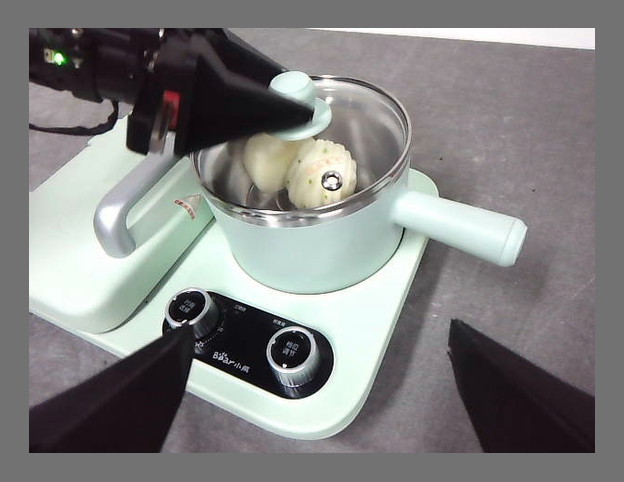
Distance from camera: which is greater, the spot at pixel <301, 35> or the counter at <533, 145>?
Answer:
the spot at pixel <301, 35>
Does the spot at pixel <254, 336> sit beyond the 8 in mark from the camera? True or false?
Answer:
true
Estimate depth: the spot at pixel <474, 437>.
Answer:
around 11.5 in
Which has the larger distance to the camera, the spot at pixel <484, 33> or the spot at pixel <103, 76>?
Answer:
the spot at pixel <484, 33>
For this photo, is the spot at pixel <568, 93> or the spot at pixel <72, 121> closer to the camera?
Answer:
the spot at pixel <568, 93>
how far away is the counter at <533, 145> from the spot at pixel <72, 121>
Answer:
around 25.7 in
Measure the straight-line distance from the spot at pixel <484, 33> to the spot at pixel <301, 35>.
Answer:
around 12.1 in
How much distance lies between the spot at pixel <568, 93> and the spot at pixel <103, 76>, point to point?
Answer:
around 21.6 in
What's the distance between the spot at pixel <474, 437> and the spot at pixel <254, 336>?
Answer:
around 6.7 in
